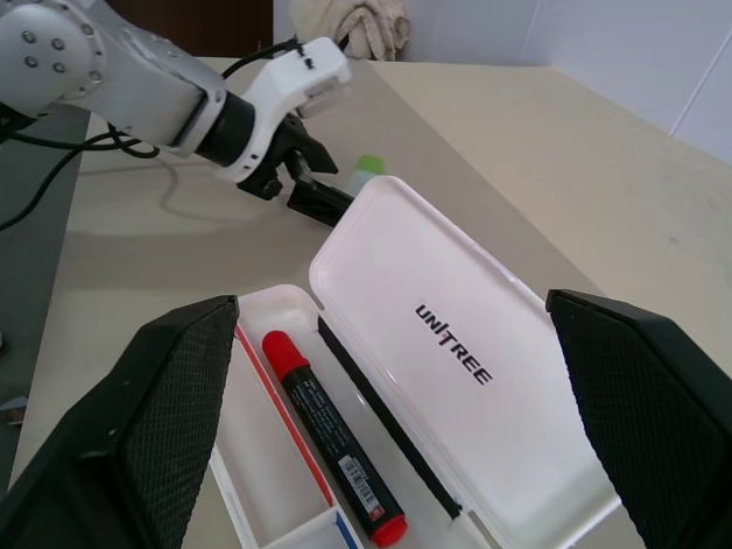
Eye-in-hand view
1. Which is further off, the point at (583, 366) or the point at (331, 212)? Reply in plain English.
It's the point at (331, 212).
2. Distance from camera: which is greater, the point at (286, 494) or the point at (146, 139)? Reply in plain English.
The point at (146, 139) is the more distant one.
3. Please tell me whether the point at (75, 163) or the point at (481, 342) is farther from the camera. Reply in plain English.
The point at (75, 163) lies farther out.
4. How much distance separates the camera from the point at (281, 331)? I need it in cm. Reply in plain English.
The point at (281, 331) sits about 27.6 centimetres away.
5. The point at (481, 342) from the point at (281, 331), distance? I need it in cm. Reply in plain English.
Somewhere around 11.9 centimetres.
